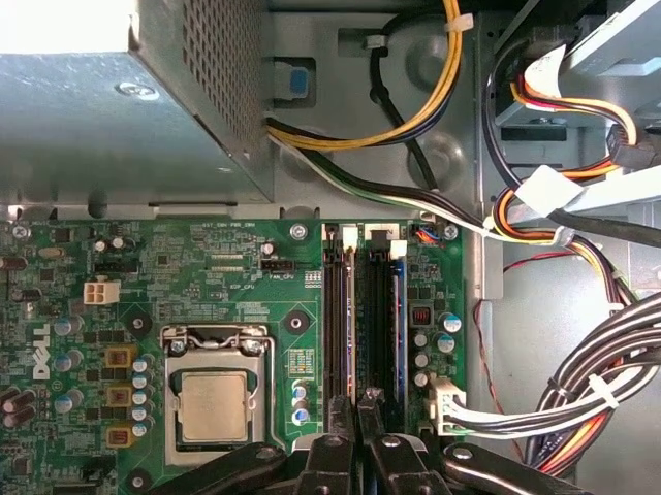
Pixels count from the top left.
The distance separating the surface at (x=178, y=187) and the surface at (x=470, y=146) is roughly 14.4cm.
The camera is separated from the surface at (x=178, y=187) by 15.9cm.
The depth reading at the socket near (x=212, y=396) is 18.9cm.
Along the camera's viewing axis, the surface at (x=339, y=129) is 20.9cm out.
